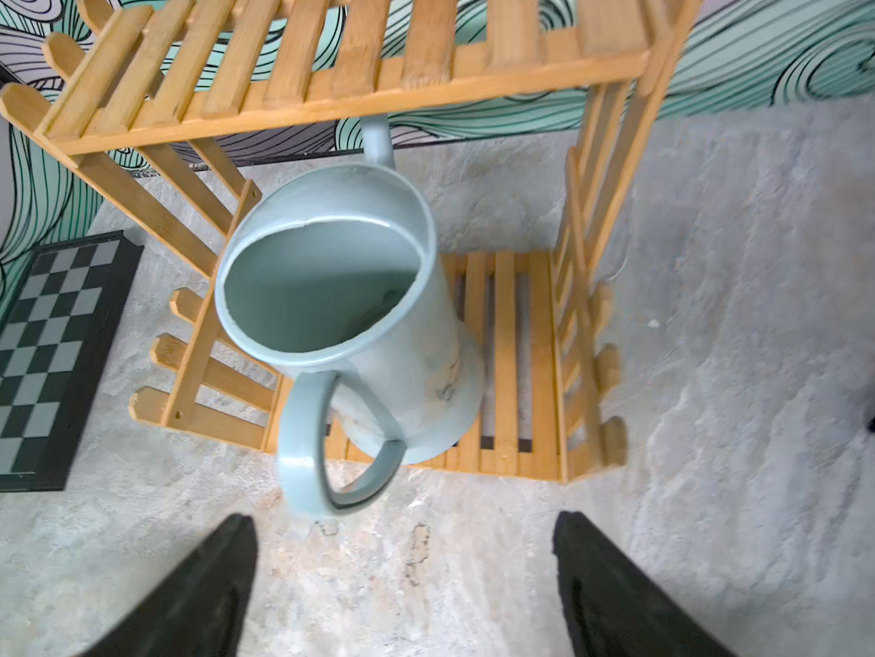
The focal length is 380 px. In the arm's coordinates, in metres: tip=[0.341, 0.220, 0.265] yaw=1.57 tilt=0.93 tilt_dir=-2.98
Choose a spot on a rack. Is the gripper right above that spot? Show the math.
Rack: pixel (121, 105)
Going straight down, the gripper lands at: (464, 519)
Offset right in the image ≈ -0.148 m
Offset up in the image ≈ 0.181 m
Image right, in the arm's axes = (cos(yaw), sin(yaw)) = (cos(1.57), sin(1.57)) = (0.001, 1.000)
Image up, in the arm's axes = (-sin(yaw), cos(yaw)) = (-1.000, 0.001)
Move = offset right * image right + offset up * image up = -0.148 * (0.001, 1.000) + 0.181 * (-1.000, 0.001) = (-0.181, -0.148) m
Goal = tip + move = (0.341, 0.220) + (-0.181, -0.148) = (0.160, 0.072) m
Distance to move = sqrt((-0.181)^2 + (-0.148)^2) = 0.234 m
Lined up (within 0.02 m)? 0.234 >= 0.02, so no
